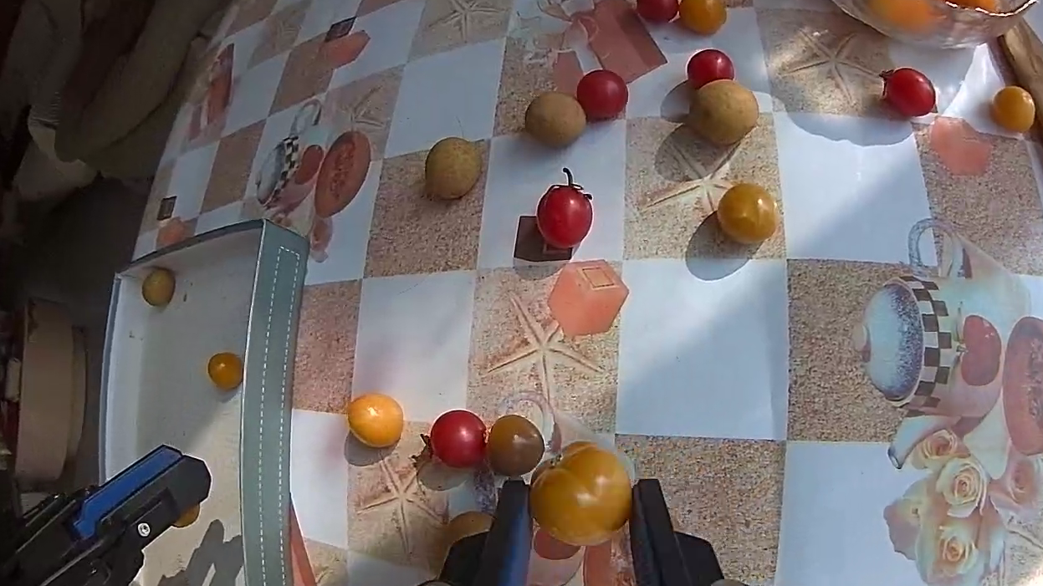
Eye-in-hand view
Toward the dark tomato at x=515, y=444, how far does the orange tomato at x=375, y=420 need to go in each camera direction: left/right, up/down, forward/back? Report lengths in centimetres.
6.1cm right / 0.6cm down / 1.9cm back.
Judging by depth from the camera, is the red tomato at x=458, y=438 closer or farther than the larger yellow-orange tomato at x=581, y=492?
Farther.
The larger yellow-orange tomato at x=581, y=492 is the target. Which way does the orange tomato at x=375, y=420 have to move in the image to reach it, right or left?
Right.
